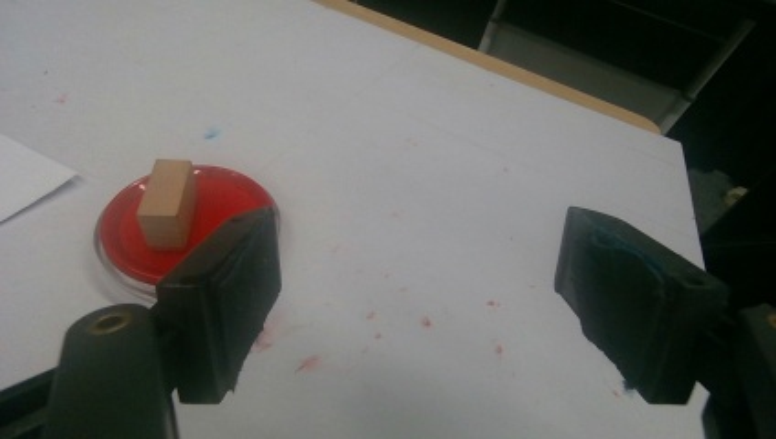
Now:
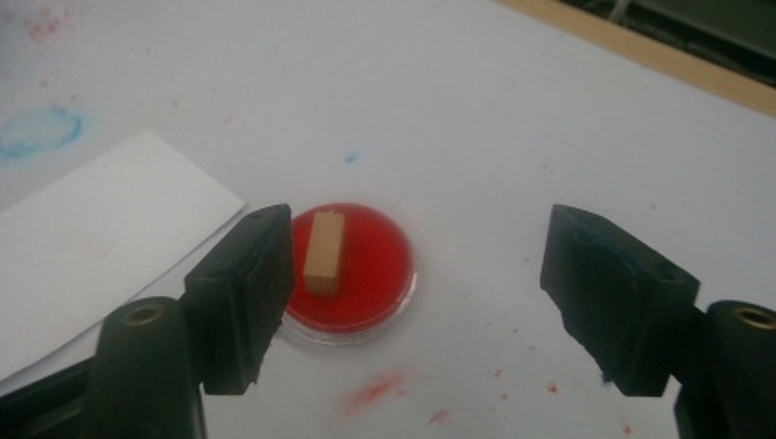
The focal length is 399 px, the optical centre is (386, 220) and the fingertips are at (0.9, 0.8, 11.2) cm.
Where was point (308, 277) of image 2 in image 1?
[143, 218]
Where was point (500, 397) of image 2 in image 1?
[374, 337]
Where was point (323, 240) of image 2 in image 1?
[164, 181]
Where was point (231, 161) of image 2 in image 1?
[63, 136]
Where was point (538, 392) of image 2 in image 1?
[412, 328]
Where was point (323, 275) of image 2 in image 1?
[160, 214]
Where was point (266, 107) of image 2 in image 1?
[111, 89]
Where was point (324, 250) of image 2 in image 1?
[165, 190]
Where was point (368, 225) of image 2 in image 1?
[230, 185]
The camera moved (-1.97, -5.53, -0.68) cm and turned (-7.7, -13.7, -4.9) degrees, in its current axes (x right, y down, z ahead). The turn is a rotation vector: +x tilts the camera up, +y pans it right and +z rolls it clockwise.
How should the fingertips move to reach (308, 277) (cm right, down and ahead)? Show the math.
In image 1: (143, 218)
Lens distortion: small
With the camera's turn undone = (143, 218) rotated by (7.7, 13.7, 4.9) degrees = (260, 152)
Parallax in y = 152 - 277 = -125 px
Pixels from centre = 152 - 220 = -68 px
Depth = (focal length · move down - pixels from centre · move ahead) / parallax = (399 · (-5.53) - (-68) · (-0.68)) / (-125) = (-2206.47 - 46.24) / (-125) = -2252.71 / (-125) = 18.0 cm
Right of the camera = (x - centre x) · depth / focal length = (308 - 386) · 18.0 / 399 = -3.5 cm
Down from the camera = (y - centre y) · depth / focal length = (277 - 220) · 18.0 / 399 = 2.6 cm
From the fingertips = (right, down, depth) - fingertips = (-3.5, 2.6, 18.0) - (0.9, 0.8, 11.2) = (-4.4, 1.8, 6.8) cm
Between the fingers? no
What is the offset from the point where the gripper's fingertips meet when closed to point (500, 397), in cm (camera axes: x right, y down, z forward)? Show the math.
In image 1: (374, 337)
Lens distortion: small
With the camera's turn undone = (374, 337) rotated by (7.7, 13.7, 4.9) degrees = (462, 285)
Parallax in y = 285 - 397 = -112 px
Pixels from centre = 285 - 220 = 65 px
Depth = (focal length · move down - pixels from centre · move ahead) / parallax = (399 · (-5.53) - 65 · (-0.68)) / (-112) = (-2206.47 - (-44.2)) / (-112) = -2162.27 / (-112) = 19.3 cm
Right of the camera = (x - centre x) · depth / focal length = (500 - 386) · 19.3 / 399 = 5.5 cm
Down from the camera = (y - centre y) · depth / focal length = (397 - 220) · 19.3 / 399 = 8.6 cm
From the fingertips = (right, down, depth) - fingertips = (5.5, 8.6, 19.3) - (0.9, 0.8, 11.2) = (4.6, 7.8, 8.1) cm
Between the fingers? no
